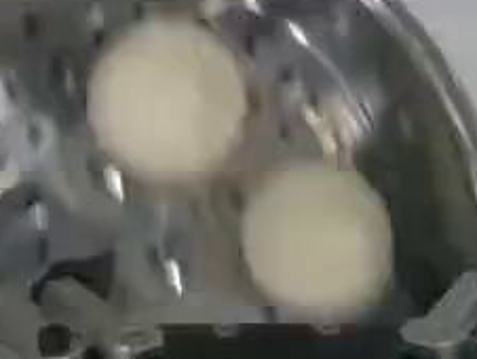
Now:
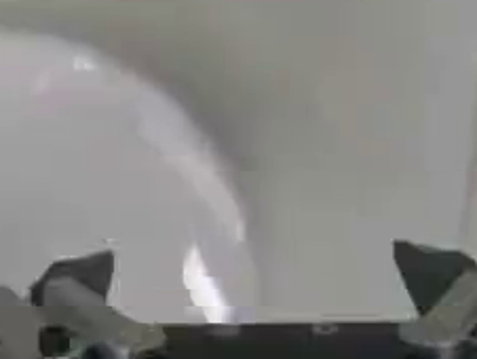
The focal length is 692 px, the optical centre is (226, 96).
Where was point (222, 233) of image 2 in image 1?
out of view
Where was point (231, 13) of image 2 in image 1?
out of view
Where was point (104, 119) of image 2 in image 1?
out of view
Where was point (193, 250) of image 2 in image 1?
out of view
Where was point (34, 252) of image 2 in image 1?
out of view
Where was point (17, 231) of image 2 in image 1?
out of view
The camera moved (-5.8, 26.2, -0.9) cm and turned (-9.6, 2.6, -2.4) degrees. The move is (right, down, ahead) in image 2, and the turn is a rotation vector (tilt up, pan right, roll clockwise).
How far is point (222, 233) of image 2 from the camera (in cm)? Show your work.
In image 1: out of view, so can't triangulate
Estimated depth ≈ 43.7 cm
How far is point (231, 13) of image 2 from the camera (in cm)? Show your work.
In image 1: out of view, so can't triangulate
Estimated depth ≈ 48.1 cm
